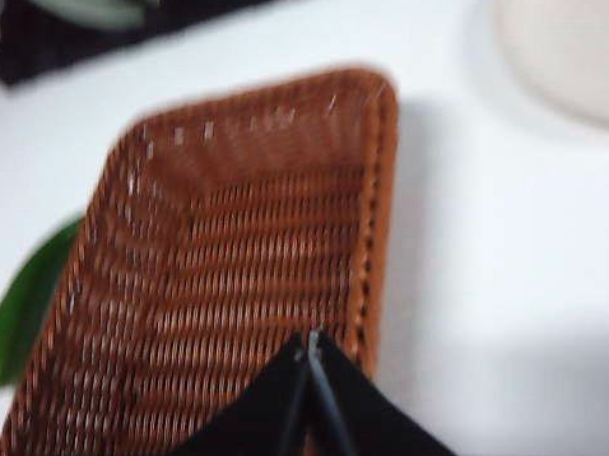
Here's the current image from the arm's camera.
**the depth at the pale plate located at x=605, y=28?**
31.9 centimetres

**Looking at this photo, is the basket located at x=227, y=268 farther from the camera than point x=47, y=0?**
no

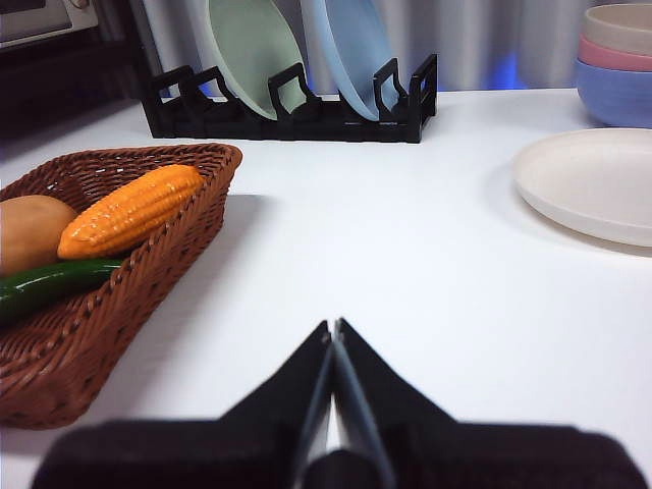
**the depth at the dark-green cucumber located at x=46, y=286?**
30.0 centimetres

